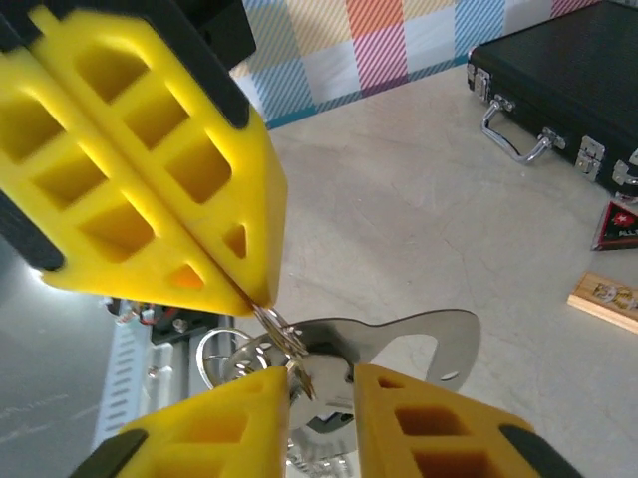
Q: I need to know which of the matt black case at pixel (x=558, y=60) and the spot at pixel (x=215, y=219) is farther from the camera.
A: the matt black case at pixel (x=558, y=60)
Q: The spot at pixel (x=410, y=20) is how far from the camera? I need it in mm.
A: roughly 633 millimeters
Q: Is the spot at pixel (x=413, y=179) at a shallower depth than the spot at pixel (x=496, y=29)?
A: yep
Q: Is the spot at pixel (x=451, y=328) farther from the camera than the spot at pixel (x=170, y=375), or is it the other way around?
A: the spot at pixel (x=170, y=375)
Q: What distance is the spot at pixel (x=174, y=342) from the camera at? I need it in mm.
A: roughly 393 millimeters
